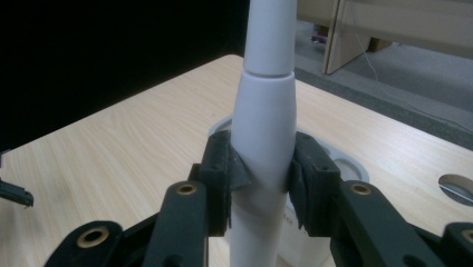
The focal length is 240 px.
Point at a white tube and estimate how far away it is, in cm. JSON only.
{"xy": [263, 124], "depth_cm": 8.0}
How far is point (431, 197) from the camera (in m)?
0.302
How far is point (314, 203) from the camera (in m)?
0.075
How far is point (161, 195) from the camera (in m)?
0.333
